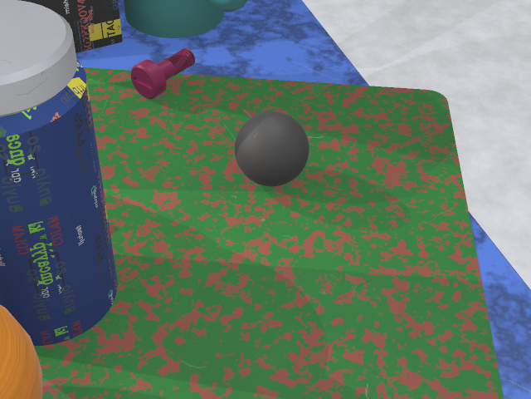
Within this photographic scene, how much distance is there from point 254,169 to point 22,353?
0.165 meters

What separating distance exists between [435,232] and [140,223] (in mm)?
151

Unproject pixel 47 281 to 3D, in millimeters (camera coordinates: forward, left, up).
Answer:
(297, 86, -32)

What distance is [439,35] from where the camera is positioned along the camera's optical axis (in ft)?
5.741

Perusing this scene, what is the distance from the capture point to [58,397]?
1.016ft

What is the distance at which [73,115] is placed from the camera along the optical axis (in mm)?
264

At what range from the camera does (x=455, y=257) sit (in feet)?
1.233

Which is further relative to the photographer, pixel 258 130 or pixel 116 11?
pixel 116 11

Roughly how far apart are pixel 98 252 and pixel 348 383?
11.8 cm

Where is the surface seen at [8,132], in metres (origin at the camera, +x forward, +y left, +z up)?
(0.249, 0.085, 0.022)

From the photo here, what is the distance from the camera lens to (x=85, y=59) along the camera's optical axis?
50.1 centimetres

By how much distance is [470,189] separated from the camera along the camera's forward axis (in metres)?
1.347

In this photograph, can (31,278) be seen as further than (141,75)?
No

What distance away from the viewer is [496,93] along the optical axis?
1578 millimetres

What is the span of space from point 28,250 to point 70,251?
17 mm

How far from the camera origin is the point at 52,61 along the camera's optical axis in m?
0.249

